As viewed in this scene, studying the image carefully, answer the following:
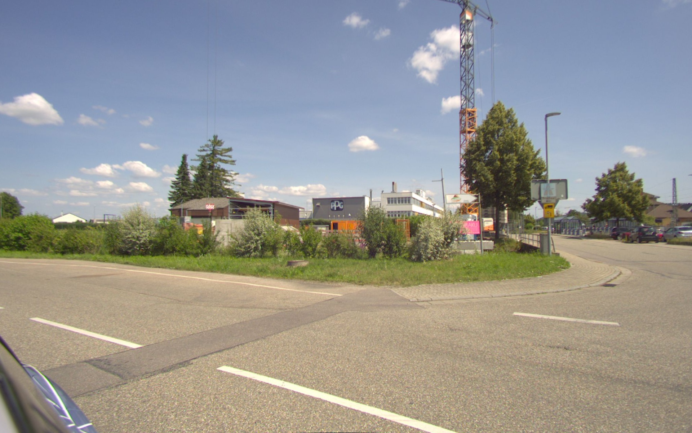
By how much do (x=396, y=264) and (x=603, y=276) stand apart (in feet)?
21.3

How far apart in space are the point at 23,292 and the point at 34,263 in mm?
11291

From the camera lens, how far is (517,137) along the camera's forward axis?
1099 inches

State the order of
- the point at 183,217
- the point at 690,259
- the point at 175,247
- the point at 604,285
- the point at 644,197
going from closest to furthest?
1. the point at 604,285
2. the point at 690,259
3. the point at 175,247
4. the point at 644,197
5. the point at 183,217

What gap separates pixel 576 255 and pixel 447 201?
7.54m

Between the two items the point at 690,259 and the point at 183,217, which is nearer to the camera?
the point at 690,259

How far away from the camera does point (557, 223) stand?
7843 cm

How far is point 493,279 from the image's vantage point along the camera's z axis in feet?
33.2

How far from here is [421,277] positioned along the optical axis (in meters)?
10.5

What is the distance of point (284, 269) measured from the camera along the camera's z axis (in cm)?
1221

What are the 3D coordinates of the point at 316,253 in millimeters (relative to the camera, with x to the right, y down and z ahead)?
(-1141, 1769, 17232)

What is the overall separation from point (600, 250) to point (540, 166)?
26.1ft

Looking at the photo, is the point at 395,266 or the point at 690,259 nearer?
the point at 395,266

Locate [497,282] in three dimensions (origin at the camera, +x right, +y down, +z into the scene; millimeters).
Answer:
(4230, 1754, 9713)

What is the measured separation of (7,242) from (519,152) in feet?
122

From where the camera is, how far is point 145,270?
47.4ft

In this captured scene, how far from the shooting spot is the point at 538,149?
1131 inches

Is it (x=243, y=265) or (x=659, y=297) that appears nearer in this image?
(x=659, y=297)

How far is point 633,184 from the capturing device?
44.5 meters

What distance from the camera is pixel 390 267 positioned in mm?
12937

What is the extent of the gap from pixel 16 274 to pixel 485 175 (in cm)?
2781

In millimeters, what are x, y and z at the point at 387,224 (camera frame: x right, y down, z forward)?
(2167, 418, 16660)

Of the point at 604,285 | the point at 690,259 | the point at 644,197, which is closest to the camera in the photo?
the point at 604,285
